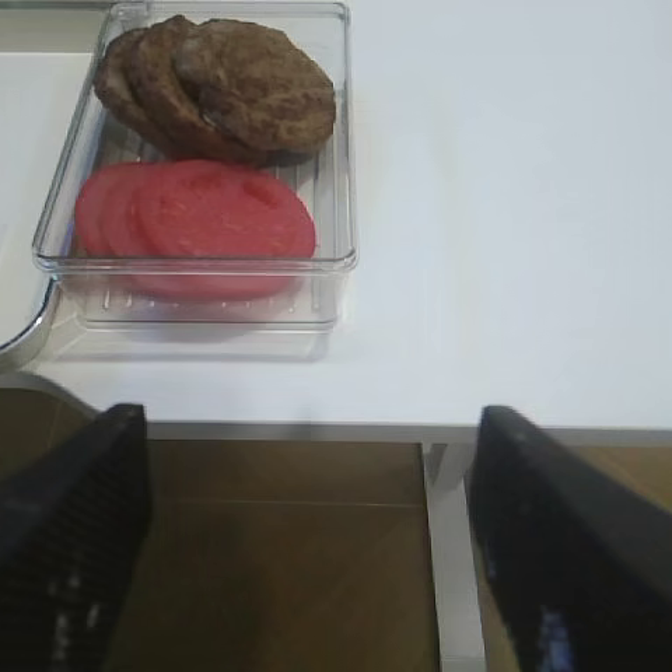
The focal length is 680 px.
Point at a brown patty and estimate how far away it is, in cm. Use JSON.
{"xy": [256, 84], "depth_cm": 34.8}
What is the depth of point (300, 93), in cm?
36.1
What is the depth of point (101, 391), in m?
0.296
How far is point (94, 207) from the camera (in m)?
0.311
